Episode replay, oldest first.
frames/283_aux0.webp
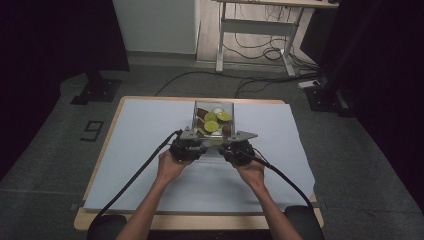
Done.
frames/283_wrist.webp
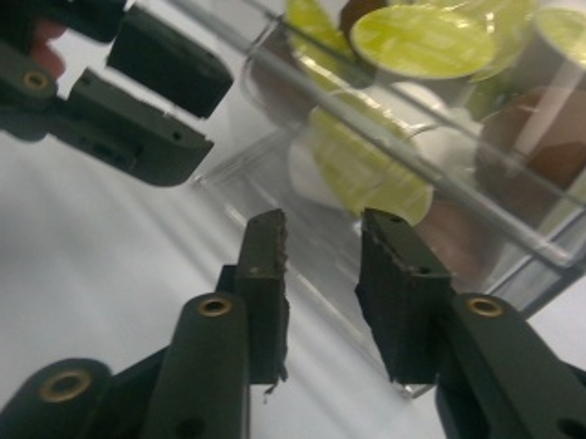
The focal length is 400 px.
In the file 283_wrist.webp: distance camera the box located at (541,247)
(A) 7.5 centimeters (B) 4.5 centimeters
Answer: A
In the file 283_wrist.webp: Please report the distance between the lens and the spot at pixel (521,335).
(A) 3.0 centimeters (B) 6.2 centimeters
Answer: B
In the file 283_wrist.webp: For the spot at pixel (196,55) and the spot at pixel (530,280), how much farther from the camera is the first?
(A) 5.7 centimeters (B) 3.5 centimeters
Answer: A
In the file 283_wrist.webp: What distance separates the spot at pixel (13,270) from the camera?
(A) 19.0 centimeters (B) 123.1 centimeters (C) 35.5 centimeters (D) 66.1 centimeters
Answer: A
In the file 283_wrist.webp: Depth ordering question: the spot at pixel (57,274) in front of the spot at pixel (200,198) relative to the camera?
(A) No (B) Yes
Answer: B
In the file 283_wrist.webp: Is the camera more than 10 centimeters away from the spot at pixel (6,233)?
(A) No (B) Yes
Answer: B
